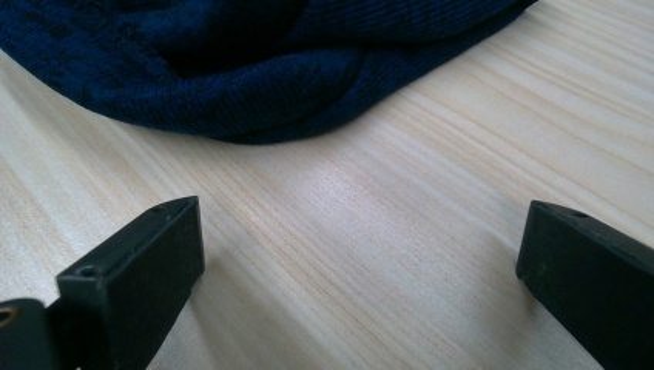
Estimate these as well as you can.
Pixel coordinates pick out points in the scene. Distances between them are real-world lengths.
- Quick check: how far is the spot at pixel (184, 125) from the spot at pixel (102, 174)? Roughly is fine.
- Around 0.04 m
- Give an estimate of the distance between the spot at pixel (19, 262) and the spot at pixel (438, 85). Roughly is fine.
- Around 0.16 m
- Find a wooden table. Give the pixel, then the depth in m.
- (432, 191), 0.11 m
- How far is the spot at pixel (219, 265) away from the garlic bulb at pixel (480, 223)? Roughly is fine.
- I don't see any garlic bulb in this image.
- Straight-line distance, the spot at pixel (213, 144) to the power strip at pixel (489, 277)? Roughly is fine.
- I don't see any power strip in this image.
